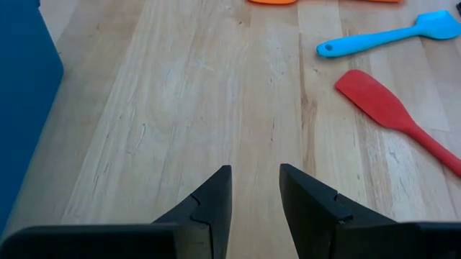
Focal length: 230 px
**Numbering them 1 and 2 from the right in this photo, which gets number 1, the blue spatula near (436,26) or the red spatula near (362,89)?**
the blue spatula

**Turn the picture a full 360 degrees. Is the red spatula near (362,89) now to the left or right of the blue spatula near (436,26)?**
left

**A scan reads the image's pixels row by row starting from the bottom. Which does it reach first, the red spatula near (362,89) or the blue spatula near (436,26)?**
the red spatula

